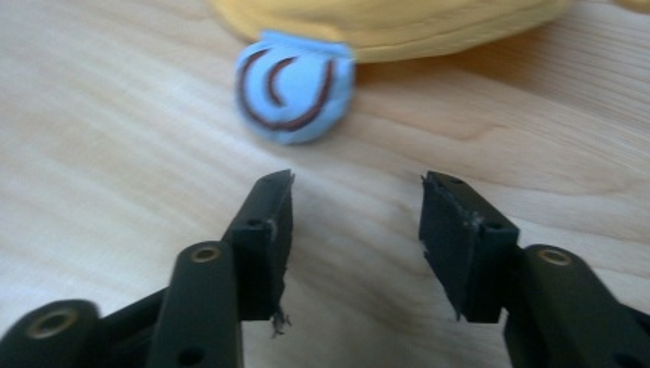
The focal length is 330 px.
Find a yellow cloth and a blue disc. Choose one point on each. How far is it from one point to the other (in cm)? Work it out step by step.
Yellow cloth: pixel (399, 23), depth ≈ 9.3 cm
Blue disc: pixel (296, 88), depth ≈ 11.0 cm
Difference across the image ≈ 3.3 cm
Depth difference = 11.0 - 9.3 = 1.7 cm
Total distance = sqrt(difference across the image^2 + depth difference^2) = sqrt(3.3^2 + 1.7^2) = 3.7 cm
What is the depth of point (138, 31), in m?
0.150
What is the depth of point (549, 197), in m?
0.118
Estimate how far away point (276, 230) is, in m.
0.075
